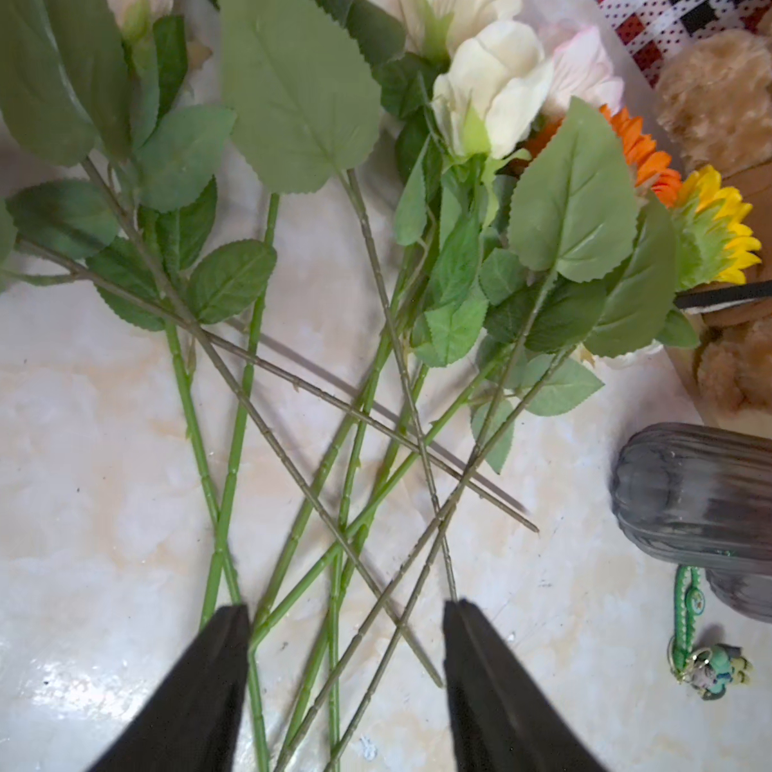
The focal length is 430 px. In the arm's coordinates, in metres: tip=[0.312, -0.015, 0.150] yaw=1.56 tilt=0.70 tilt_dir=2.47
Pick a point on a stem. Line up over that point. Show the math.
Stem: pixel (91, 170)
Going straight down, the gripper lands at: (223, 509)
Gap right in the image: about -0.057 m
Gap up in the image: about 0.134 m
Image right, in the arm's axes = (cos(yaw), sin(yaw)) = (cos(1.56), sin(1.56)) = (0.011, 1.000)
Image up, in the arm's axes = (-sin(yaw), cos(yaw)) = (-1.000, 0.011)
Move = gap right * image right + gap up * image up = -0.057 * (0.011, 1.000) + 0.134 * (-1.000, 0.011) = (-0.135, -0.056) m
Target = tip + move = (0.312, -0.015) + (-0.135, -0.056) = (0.177, -0.071) m
Distance to move = sqrt((-0.135)^2 + (-0.056)^2) = 0.146 m
Lined up already (within 0.02 m)? 0.146 >= 0.02, so no
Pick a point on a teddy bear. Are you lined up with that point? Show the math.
Teddy bear: pixel (760, 98)
Going straight down, the gripper lands at: (223, 509)
Gap right in the image: about 0.342 m
Gap up in the image: about 0.244 m
Image right, in the arm's axes = (cos(yaw), sin(yaw)) = (cos(1.56), sin(1.56)) = (0.011, 1.000)
Image up, in the arm's axes = (-sin(yaw), cos(yaw)) = (-1.000, 0.011)
Move = gap right * image right + gap up * image up = 0.342 * (0.011, 1.000) + 0.244 * (-1.000, 0.011) = (-0.240, 0.345) m
Target = tip + move = (0.312, -0.015) + (-0.240, 0.345) = (0.072, 0.330) m
Distance to move = sqrt((-0.240)^2 + 0.345^2) = 0.420 m
Lined up (within 0.02 m)? 0.420 >= 0.02, so no
